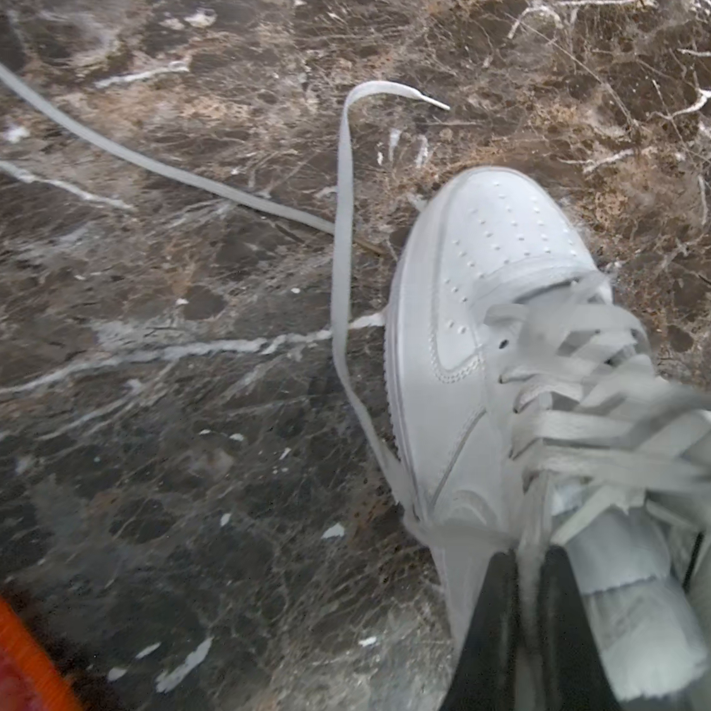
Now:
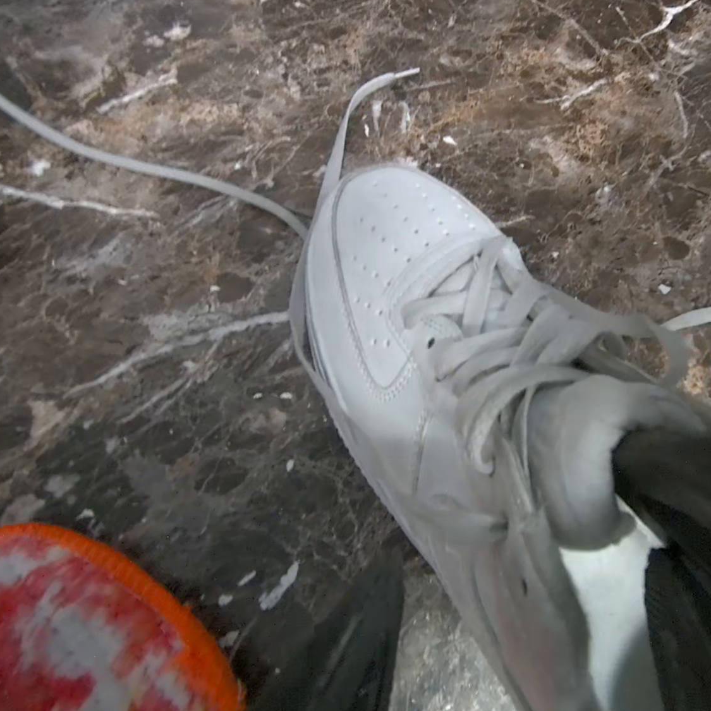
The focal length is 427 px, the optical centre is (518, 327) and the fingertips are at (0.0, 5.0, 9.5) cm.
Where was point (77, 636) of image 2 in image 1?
out of view
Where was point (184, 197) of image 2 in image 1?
[169, 195]
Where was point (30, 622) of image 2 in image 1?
out of view
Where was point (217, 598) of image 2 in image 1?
[108, 670]
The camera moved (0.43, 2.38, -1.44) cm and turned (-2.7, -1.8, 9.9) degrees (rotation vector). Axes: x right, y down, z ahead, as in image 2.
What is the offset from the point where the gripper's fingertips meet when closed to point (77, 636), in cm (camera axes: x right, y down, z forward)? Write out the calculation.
Match in image 1: out of view, so can't triangulate
Depth: about 15.0 cm
Right of the camera: about -15.6 cm
Down from the camera: about 10.3 cm
Offset = (right, down, depth) - fingertips = (-15.6, 10.3, 15.0) - (0.0, 5.0, 9.5) = (-15.6, 5.3, 5.5) cm
If I closed now, would that point be between the fingertips? no
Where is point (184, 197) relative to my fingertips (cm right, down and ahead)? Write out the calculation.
Match in image 1: (169, 195)
Lens distortion: small
Without the rotation = (169, 195) rotated by (2.7, 1.8, -9.9) degrees = (168, 237)
Shift in y = 237 - 197 = 40 px
Pixels from centre = 237 - 327 = -90 px
Depth = (focal length * move down - pixels from centre * move ahead) / shift = (427 * 2.38 - (-90) * (-1.44)) / 40 = (1016.26 - 129.6) / 40 = 886.66 / 40 = 22.2 cm
Right of the camera: about -17.4 cm
Down from the camera: about -6.3 cm
Offset = (right, down, depth) - fingertips = (-17.4, -6.3, 22.2) - (0.0, 5.0, 9.5) = (-17.4, -11.3, 12.7) cm
If I closed now, would that point be between the fingertips? no
